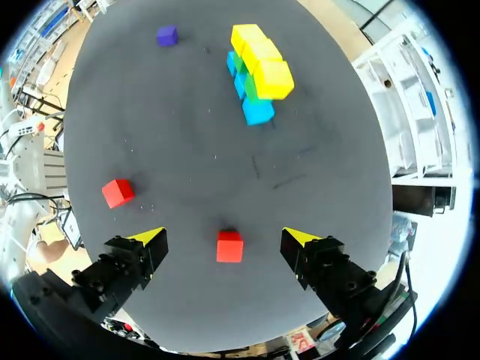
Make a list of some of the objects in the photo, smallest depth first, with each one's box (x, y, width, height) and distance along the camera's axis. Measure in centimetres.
1. yellow cube: [242, 39, 41, 35], 11.9 cm
2. yellow cube: [254, 60, 40, 40], 12.0 cm
3. green cube: [233, 52, 14, 20], 16.0 cm
4. green cube: [244, 74, 19, 29], 16.0 cm
5. red cube: [102, 179, 32, 29], 16.3 cm
6. red cube: [217, 231, 27, 31], 17.2 cm
7. blue cube: [242, 97, 32, 29], 17.8 cm
8. blue cube: [234, 71, 14, 29], 18.1 cm
9. blue cube: [226, 51, 11, 26], 19.1 cm

